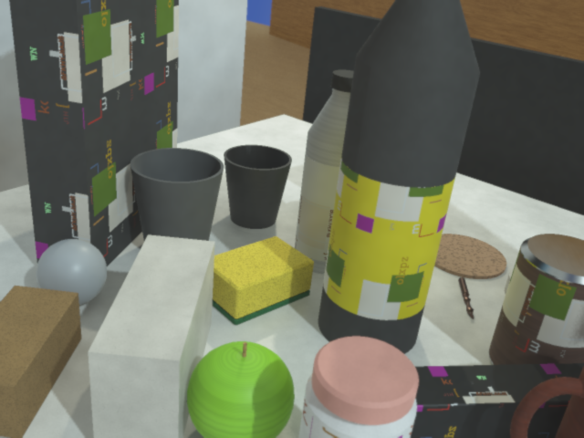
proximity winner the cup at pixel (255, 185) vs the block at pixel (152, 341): The block.
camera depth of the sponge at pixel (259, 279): 51.7 centimetres.
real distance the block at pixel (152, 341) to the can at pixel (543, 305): 28.1 centimetres.
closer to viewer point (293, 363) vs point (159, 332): Point (159, 332).
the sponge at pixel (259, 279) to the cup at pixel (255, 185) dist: 15.6 centimetres.
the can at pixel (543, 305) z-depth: 44.7 centimetres.
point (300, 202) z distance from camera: 60.0 centimetres.
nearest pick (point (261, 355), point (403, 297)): Point (261, 355).
